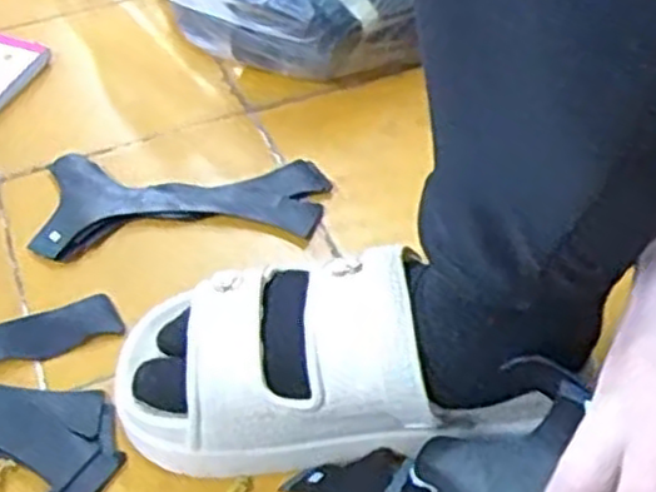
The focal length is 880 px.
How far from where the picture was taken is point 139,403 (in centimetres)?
44.9

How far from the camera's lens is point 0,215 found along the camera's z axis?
0.591 meters

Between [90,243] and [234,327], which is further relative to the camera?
[90,243]

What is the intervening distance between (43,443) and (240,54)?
344 mm

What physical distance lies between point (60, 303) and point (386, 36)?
318 millimetres

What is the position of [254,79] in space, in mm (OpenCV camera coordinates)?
(-59, -133, 697)

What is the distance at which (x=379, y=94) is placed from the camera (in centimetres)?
69.0

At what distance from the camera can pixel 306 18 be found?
2.065 feet

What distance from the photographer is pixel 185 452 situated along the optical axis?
0.451 metres

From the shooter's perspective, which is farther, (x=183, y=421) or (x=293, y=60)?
(x=293, y=60)

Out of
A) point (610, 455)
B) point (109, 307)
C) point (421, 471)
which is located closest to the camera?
point (610, 455)

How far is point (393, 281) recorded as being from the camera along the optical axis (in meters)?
0.445

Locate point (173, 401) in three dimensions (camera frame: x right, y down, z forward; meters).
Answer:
(-0.079, 0.079, 0.443)

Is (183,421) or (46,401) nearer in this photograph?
(183,421)

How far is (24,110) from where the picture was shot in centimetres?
67.3

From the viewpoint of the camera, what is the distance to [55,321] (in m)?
0.522

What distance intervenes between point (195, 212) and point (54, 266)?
102 millimetres

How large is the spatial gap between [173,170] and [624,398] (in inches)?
14.92

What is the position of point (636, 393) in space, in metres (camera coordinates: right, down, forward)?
(0.105, 0.051, 0.325)

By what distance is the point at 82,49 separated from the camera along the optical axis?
72.1cm

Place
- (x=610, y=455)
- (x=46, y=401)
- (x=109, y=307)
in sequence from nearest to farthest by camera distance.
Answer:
(x=610, y=455) → (x=46, y=401) → (x=109, y=307)

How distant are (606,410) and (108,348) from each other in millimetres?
295

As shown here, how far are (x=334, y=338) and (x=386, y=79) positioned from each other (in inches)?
12.72
